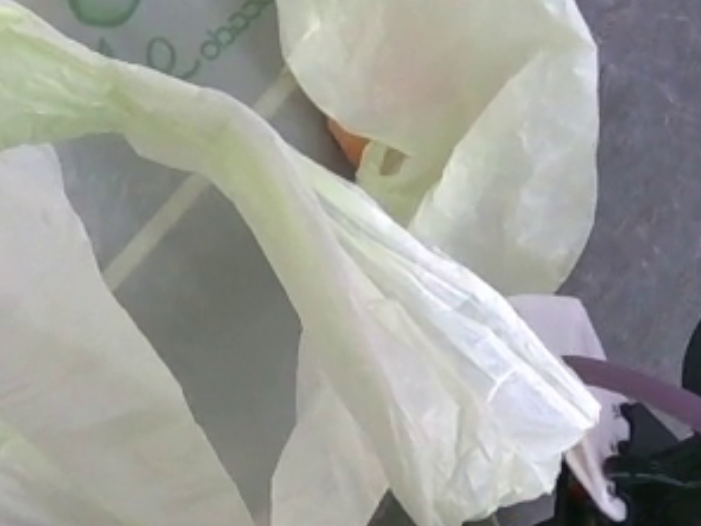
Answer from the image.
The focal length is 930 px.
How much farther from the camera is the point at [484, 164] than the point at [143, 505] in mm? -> 123 mm.
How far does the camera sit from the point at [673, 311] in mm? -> 511 mm.
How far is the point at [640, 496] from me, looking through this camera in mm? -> 297 mm.
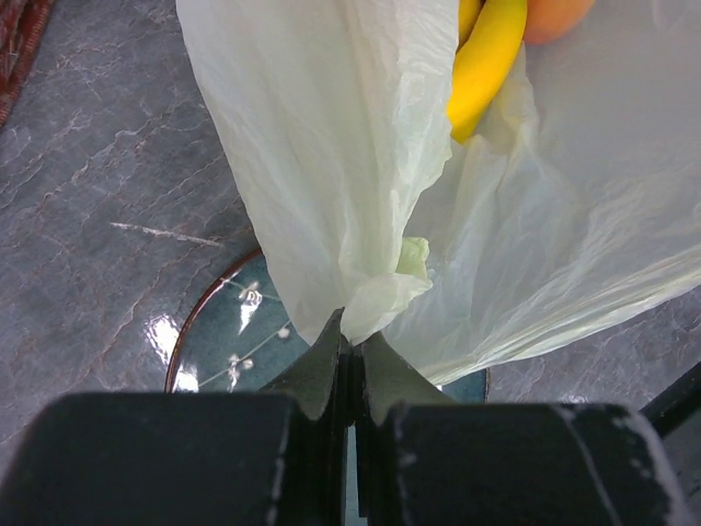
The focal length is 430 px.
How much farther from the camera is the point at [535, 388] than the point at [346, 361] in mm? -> 245 mm.
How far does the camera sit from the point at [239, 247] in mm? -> 282 mm.
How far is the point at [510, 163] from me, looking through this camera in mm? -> 258 mm.
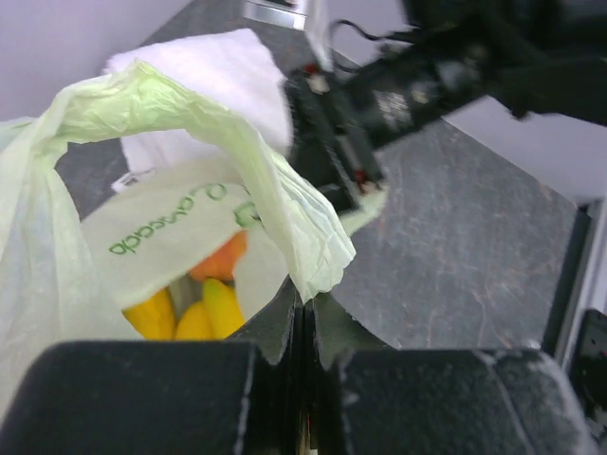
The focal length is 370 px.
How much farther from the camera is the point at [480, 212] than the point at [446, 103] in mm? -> 318 mm.
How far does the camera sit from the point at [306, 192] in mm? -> 121 mm.
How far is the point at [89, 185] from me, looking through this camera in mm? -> 445 mm.
